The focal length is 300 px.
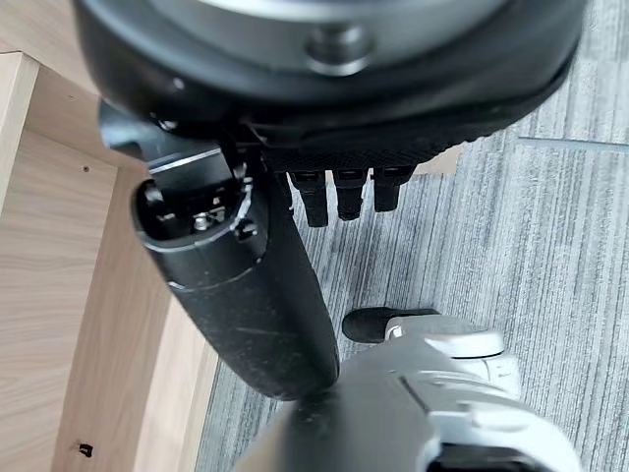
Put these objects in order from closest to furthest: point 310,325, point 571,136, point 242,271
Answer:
1. point 242,271
2. point 310,325
3. point 571,136

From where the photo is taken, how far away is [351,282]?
0.628 meters

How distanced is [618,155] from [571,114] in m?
0.113

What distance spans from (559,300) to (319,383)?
62.3 centimetres

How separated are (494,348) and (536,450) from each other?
0.220 metres

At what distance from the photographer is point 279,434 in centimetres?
11.4

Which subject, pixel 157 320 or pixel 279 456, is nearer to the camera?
pixel 279 456

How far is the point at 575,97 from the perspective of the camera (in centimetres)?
57.2

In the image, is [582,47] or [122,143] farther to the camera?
[582,47]

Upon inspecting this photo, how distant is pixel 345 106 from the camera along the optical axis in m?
0.056

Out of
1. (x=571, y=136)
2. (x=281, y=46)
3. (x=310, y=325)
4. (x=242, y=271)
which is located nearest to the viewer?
(x=281, y=46)

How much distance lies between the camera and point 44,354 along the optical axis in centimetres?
56.7

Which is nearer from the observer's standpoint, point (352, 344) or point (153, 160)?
point (153, 160)

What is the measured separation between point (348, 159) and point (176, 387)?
639mm

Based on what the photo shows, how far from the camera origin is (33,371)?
0.553m

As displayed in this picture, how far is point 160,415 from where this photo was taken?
573 millimetres

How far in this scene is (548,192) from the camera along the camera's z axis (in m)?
0.567

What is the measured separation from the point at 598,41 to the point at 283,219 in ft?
2.783

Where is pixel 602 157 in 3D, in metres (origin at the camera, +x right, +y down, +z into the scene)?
(0.542, -0.165, 0.551)

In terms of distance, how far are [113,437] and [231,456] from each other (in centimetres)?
23.6

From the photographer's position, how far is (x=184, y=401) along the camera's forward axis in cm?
56.8

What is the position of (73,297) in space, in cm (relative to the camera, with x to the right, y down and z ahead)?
(-48.8, 10.5, 60.4)

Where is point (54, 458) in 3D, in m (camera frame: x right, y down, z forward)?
(-0.547, 0.450, 0.616)
